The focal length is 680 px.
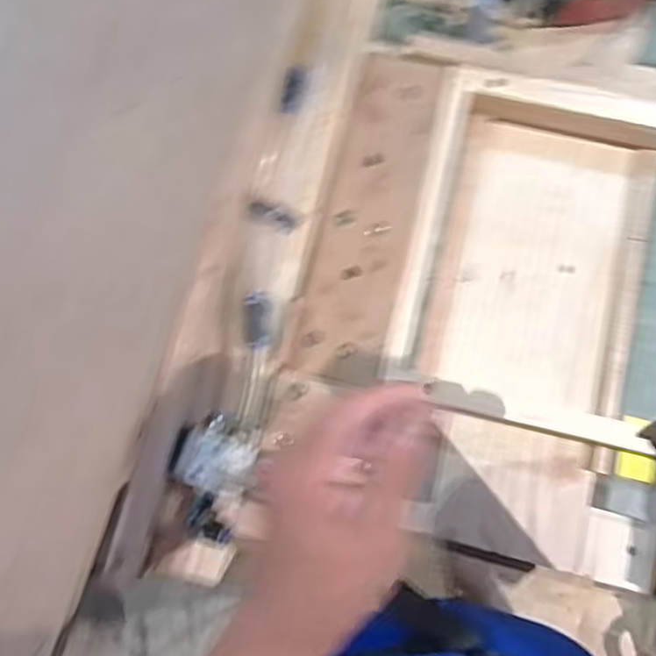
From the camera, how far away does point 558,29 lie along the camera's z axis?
2.092 feet

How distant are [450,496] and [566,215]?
27.3 cm

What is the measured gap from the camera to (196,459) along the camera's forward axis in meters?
0.509

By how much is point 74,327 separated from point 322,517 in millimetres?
222

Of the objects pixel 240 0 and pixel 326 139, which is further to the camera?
pixel 326 139

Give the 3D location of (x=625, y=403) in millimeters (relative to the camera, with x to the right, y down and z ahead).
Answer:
(254, 63, 582)

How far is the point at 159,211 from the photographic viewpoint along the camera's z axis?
47.7 cm

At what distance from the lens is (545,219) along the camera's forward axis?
0.614 m

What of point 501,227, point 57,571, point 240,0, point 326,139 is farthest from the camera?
point 501,227

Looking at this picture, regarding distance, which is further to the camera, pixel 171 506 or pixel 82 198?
pixel 171 506

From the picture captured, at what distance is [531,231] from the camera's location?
61.2cm

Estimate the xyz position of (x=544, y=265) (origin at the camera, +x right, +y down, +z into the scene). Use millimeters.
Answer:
(196, -58, 606)

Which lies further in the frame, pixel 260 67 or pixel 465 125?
pixel 465 125

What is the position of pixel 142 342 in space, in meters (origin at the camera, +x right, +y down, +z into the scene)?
(-0.128, 0.008, 0.475)

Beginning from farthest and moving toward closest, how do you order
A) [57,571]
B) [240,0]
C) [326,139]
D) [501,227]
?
[501,227] > [326,139] > [240,0] > [57,571]

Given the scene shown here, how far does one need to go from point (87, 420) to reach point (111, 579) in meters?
0.117

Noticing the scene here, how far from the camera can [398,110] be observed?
56.6 centimetres

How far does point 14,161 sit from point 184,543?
305mm

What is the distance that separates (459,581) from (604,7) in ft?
1.756

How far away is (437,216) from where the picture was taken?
0.569 metres

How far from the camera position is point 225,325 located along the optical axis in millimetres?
538

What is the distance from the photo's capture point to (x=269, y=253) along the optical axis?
1.786ft

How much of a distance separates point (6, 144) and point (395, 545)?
37.9 cm
